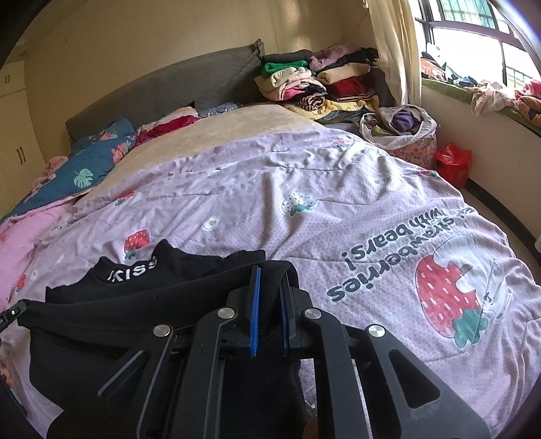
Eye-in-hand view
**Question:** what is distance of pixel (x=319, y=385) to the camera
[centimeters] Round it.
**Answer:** Around 5 centimeters.

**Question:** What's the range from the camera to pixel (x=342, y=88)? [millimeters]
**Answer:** Around 1207 millimeters.

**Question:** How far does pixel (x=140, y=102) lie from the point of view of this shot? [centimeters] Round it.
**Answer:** Around 139 centimeters.

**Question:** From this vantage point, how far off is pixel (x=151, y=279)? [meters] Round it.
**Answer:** Around 0.22 meters.

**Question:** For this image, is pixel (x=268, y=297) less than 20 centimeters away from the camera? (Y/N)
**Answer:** Y.

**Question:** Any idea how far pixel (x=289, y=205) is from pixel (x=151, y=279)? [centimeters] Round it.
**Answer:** Around 22 centimeters.

